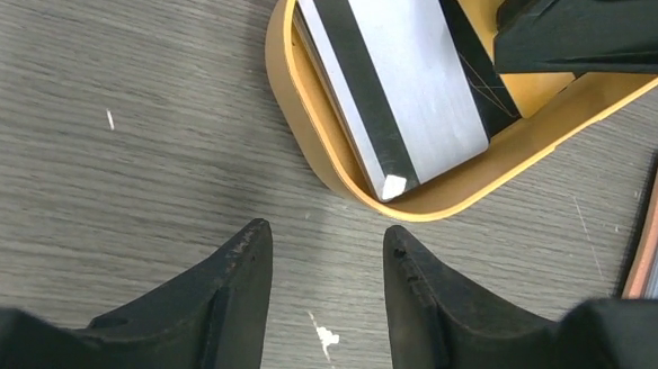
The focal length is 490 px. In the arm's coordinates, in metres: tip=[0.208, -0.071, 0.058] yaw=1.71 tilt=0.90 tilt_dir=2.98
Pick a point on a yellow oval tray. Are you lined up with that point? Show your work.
Yellow oval tray: at (587, 97)
Spot straight below the gripper: (284, 217)
Offset right in the picture ≈ 0.125 m
Offset up in the picture ≈ 0.050 m
Picture right, in the arm's axes = (cos(yaw), sin(yaw)) = (cos(1.71), sin(1.71)) = (-0.139, 0.990)
Picture up, in the arm's axes = (-sin(yaw), cos(yaw)) = (-0.990, -0.139)
Move = offset right * picture right + offset up * picture up = 0.125 * (-0.139, 0.990) + 0.050 * (-0.990, -0.139) = (-0.067, 0.117) m
Target = tip + move = (0.208, -0.071) + (-0.067, 0.117) = (0.141, 0.046) m
Distance to move = sqrt((-0.067)^2 + 0.117^2) = 0.135 m
Lined up (within 0.02 m)? 0.135 >= 0.02, so no
